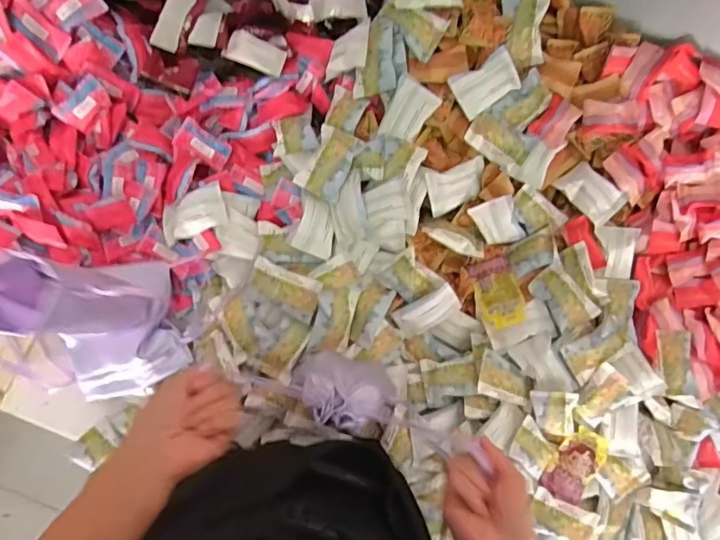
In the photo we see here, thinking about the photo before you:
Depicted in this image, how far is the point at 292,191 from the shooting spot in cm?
59.3

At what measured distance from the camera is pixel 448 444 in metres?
0.576

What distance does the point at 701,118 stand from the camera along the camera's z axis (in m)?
0.578

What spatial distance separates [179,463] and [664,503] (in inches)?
22.50

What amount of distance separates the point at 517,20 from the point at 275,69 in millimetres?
271

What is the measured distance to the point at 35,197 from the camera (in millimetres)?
590

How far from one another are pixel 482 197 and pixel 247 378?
0.332 m

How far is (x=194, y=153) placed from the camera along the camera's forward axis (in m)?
0.604

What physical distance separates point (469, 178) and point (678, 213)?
259 millimetres

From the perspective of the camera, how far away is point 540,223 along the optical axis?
608 millimetres

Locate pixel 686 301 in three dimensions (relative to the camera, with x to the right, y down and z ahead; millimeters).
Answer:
(400, 39, 614)

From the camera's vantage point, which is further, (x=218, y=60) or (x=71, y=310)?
(x=218, y=60)

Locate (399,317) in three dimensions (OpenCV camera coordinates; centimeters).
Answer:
(4.6, 5.4, 60.1)

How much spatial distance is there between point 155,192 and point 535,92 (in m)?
0.441

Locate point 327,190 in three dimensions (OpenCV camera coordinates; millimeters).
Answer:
(-34, -86, 572)

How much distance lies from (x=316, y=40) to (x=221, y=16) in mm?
104

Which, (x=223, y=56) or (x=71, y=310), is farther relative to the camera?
(x=223, y=56)

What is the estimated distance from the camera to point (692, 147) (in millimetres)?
602

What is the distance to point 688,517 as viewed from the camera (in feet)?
2.002

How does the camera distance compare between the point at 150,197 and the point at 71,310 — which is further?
the point at 150,197

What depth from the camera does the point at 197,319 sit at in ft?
1.990
